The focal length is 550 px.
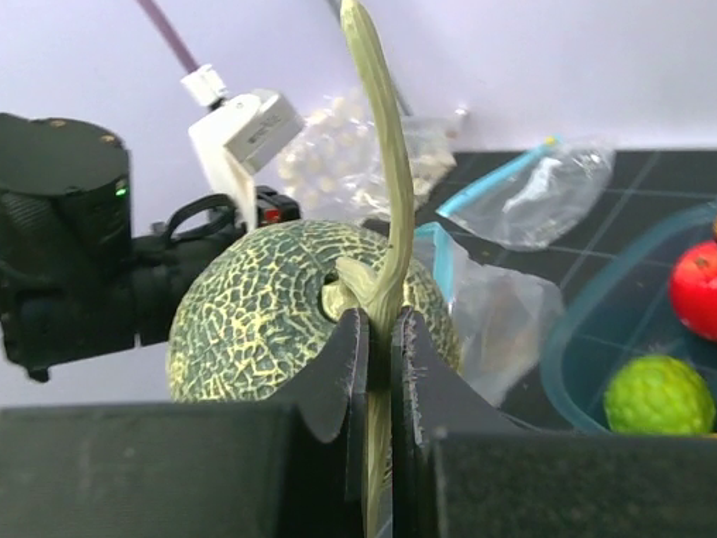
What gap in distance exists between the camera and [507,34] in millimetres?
739

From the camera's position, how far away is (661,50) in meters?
0.60

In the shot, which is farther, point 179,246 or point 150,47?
point 150,47

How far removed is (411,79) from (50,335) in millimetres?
813

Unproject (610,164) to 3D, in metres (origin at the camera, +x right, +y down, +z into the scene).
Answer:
(0.310, -0.128, 0.656)

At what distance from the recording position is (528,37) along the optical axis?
0.72 meters

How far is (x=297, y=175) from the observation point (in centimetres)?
89.5

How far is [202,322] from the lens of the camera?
0.17 metres

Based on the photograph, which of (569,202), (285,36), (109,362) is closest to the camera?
(569,202)

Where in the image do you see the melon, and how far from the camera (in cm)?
(271, 307), 16.7 cm

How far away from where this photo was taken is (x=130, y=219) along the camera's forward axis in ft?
0.84

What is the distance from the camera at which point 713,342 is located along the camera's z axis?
44.6 centimetres

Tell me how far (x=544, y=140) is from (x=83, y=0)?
66.2 cm

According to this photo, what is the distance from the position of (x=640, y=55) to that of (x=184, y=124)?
0.62m

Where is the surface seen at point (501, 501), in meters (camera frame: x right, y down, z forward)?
(0.009, 0.014, 0.034)

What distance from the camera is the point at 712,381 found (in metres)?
0.42

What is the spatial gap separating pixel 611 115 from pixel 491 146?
22.6cm
